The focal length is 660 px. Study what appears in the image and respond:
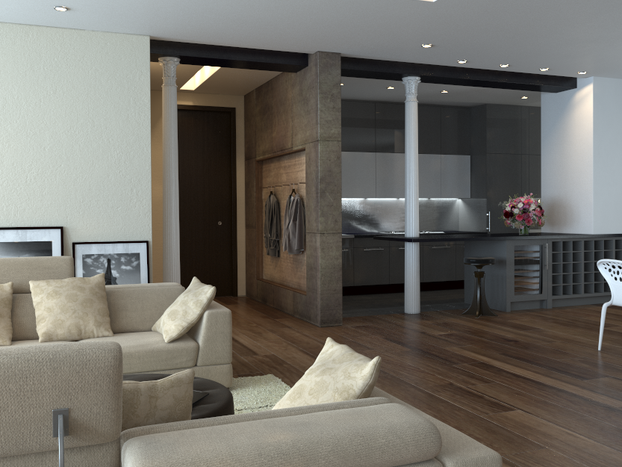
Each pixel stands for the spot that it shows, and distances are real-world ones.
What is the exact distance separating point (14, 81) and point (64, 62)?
0.48m

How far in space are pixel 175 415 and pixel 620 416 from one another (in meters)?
3.19

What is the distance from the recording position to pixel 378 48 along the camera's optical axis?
7052mm

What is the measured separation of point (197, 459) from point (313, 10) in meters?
4.81

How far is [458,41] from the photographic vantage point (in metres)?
6.76

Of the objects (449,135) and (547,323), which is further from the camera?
(449,135)

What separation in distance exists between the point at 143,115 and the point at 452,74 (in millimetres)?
3836

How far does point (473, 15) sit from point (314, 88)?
2008 mm

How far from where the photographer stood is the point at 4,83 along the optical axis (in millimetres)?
6027

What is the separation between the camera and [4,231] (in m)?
6.04

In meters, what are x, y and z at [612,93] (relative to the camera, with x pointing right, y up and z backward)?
(3.99, 1.86, -8.68)

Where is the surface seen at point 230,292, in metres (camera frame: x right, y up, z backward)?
(-1.21, -0.88, -9.95)

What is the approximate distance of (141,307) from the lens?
493 centimetres

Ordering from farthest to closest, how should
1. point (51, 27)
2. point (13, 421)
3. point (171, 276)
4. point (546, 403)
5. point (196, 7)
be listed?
point (171, 276), point (51, 27), point (196, 7), point (546, 403), point (13, 421)

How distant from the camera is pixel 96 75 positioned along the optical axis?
6314 mm

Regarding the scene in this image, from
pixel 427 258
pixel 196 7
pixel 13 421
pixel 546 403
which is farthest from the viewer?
pixel 427 258

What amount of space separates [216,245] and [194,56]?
3.57m

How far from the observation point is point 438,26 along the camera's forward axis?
6203mm

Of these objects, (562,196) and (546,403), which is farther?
(562,196)

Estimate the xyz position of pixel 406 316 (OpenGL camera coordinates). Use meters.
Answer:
(1.14, -0.99, -7.92)

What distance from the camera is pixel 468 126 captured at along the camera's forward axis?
1103cm

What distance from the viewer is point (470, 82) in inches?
331

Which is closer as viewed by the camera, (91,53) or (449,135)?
(91,53)
